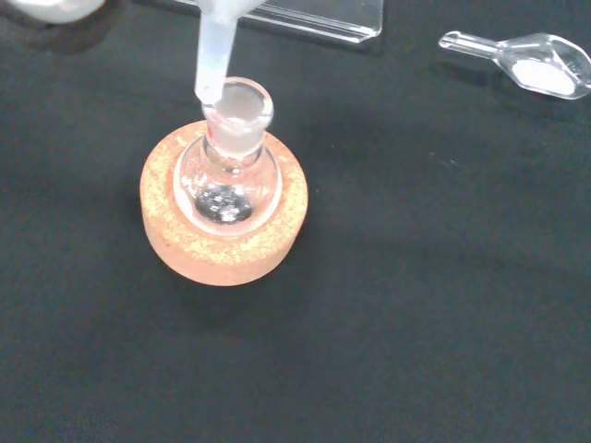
<question>What depth does the camera see point (67,89) at (centimeters)? Number only.</question>
<answer>30.3</answer>
<question>Does point (464,77) appear closer to the camera than point (221,346) in this picture? True or false?</question>
<answer>false</answer>
<question>i need the depth for point (415,348)
Answer in centimeters. Number only.</question>
<answer>28.2</answer>
<question>What's the depth of point (476,98) in this frame (centimeters)? Number only.</question>
<answer>36.2</answer>
<question>How far away does point (419,344) sit from the point where this was shot (centimeters)? Number only.</question>
<answer>28.4</answer>
<question>How far is point (81,141) from where the picture was taken (centimeters)? Number only.</question>
<answer>29.2</answer>
